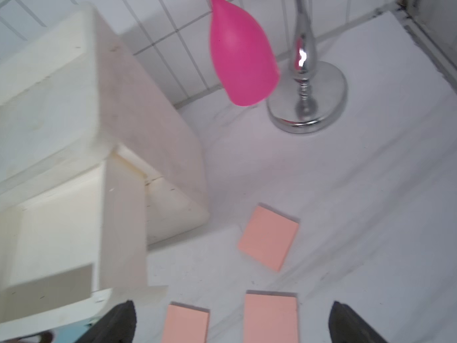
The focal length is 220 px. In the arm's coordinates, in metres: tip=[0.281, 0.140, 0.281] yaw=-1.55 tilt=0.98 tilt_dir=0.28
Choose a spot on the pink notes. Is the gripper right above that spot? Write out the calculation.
Pink notes: pixel (270, 329)
Going straight down, the gripper lands at: (298, 312)
Gap right in the image ≈ -0.040 m
Gap up in the image ≈ -0.020 m
Image right, in the arm's axes = (cos(yaw), sin(yaw)) = (cos(-1.55), sin(-1.55)) = (0.021, -1.000)
Image up, in the arm's axes = (-sin(yaw), cos(yaw)) = (1.000, 0.021)
Move = gap right × image right + gap up × image up = -0.040 × (0.021, -1.000) + (-0.020) × (1.000, 0.021) = (-0.021, 0.040) m
Target = tip + move = (0.281, 0.140) + (-0.021, 0.040) = (0.260, 0.180) m
Length of the move = √((-0.021)² + 0.040²) = 0.045 m
Lined up (within 0.02 m)? 0.045 ≥ 0.02, so no
